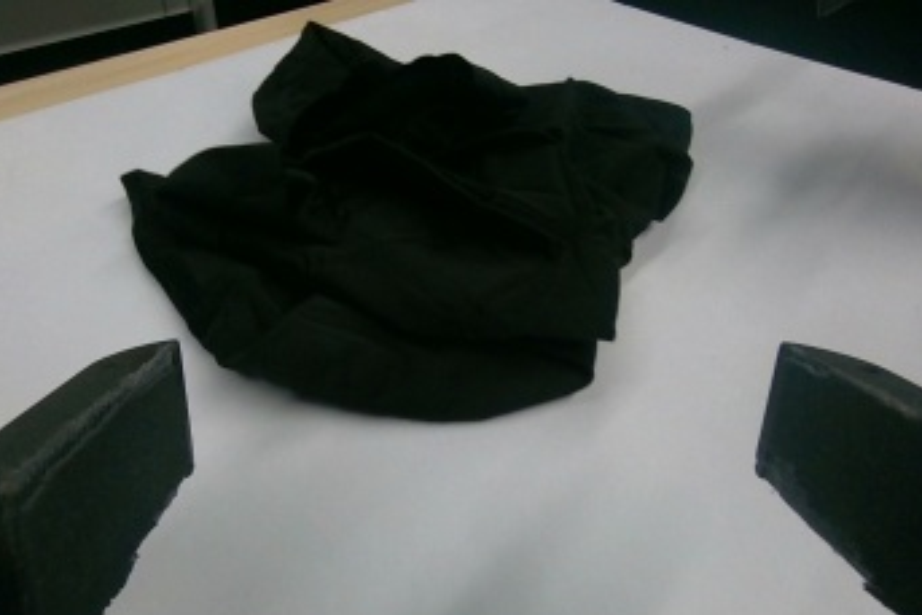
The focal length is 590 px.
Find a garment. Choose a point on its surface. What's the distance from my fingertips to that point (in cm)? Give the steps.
Where the fingertips would meet: pixel (471, 361), depth ≈ 11.4 cm
Garment: pixel (417, 229), depth ≈ 22.7 cm
Ahead = object depth − fingertip depth = 22.7 − 11.4 = 11.3 cm
Right of the fingertips ≈ -1.1 cm
Down from the fingertips ≈ -4.4 cm
Straight-line distance = √(ahead² + right² + down²) = √(11.3² + (-1.1)² + (-4.4)²) = 12.2 cm
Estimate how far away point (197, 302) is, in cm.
22.1
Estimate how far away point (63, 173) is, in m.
0.298
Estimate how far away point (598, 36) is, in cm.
48.8
